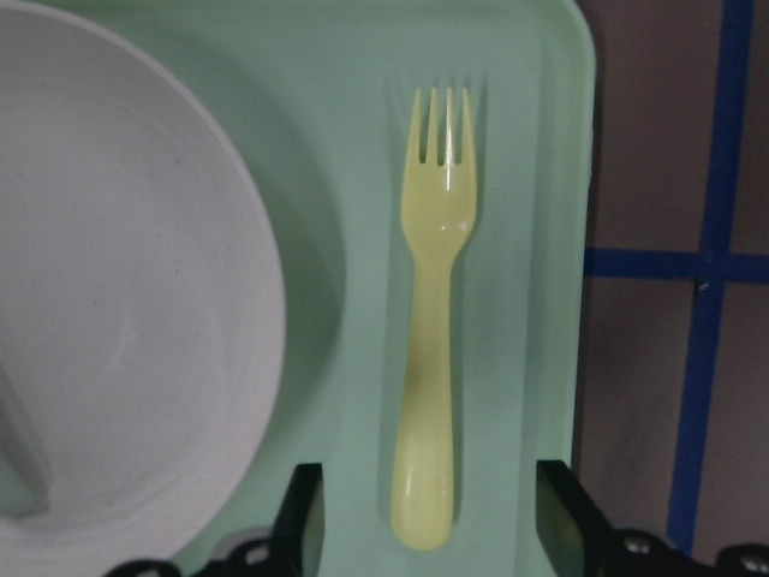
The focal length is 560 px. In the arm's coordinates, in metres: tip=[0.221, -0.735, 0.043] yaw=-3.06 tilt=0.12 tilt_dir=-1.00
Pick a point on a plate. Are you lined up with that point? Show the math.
Plate: pixel (142, 309)
Spot straight below the gripper: (427, 454)
Error right in the picture ≈ -0.101 m
Error up in the picture ≈ 0.054 m
Picture right, in the arm's axes = (cos(yaw), sin(yaw)) = (cos(-3.06), sin(-3.06)) = (-0.997, -0.082)
Picture up, in the arm's axes = (-sin(yaw), cos(yaw)) = (0.082, -0.997)
Move = error right · picture right + error up · picture up = -0.101 · (-0.997, -0.082) + 0.054 · (0.082, -0.997) = (0.105, -0.046) m
Target = tip + move = (0.221, -0.735) + (0.105, -0.046) = (0.326, -0.781) m
Length of the move = √(0.105² + (-0.046)²) = 0.115 m
Lined up (within 0.02 m)? 0.115 ≥ 0.02, so no
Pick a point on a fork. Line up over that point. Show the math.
Fork: pixel (439, 189)
Spot straight below the gripper: (427, 454)
Error right in the picture ≈ 0.007 m
Error up in the picture ≈ 0.093 m
Picture right, in the arm's axes = (cos(yaw), sin(yaw)) = (cos(-3.06), sin(-3.06)) = (-0.997, -0.082)
Picture up, in the arm's axes = (-sin(yaw), cos(yaw)) = (0.082, -0.997)
Move = error right · picture right + error up · picture up = 0.007 · (-0.997, -0.082) + 0.093 · (0.082, -0.997) = (0.001, -0.093) m
Target = tip + move = (0.221, -0.735) + (0.001, -0.093) = (0.222, -0.828) m
Length of the move = √(0.001² + (-0.093)²) = 0.093 m
Lined up before moving (within 0.02 m)? 0.093 ≥ 0.02, so no
